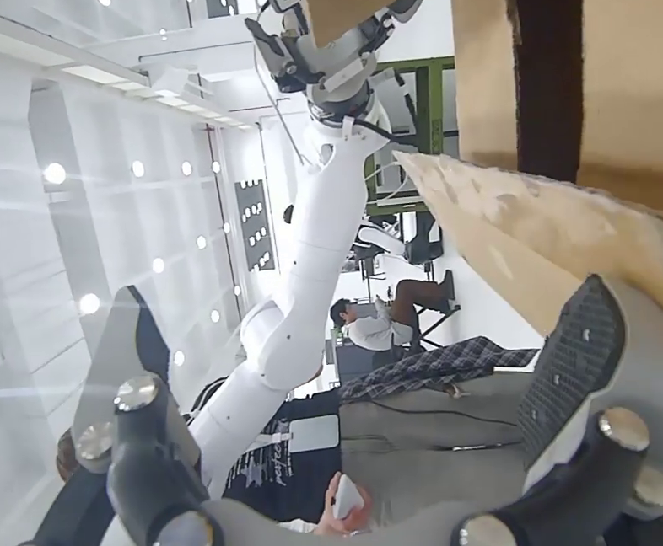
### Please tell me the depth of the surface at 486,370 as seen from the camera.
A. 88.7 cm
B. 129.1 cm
A.

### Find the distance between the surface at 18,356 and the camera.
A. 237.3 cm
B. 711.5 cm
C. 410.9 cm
C.

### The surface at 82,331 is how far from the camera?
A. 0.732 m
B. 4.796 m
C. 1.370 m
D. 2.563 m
B.

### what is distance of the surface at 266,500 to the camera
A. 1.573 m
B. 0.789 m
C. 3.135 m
B.

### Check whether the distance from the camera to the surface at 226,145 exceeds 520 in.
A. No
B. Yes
A.

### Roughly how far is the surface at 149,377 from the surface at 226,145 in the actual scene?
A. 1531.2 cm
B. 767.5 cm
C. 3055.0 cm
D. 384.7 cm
B.

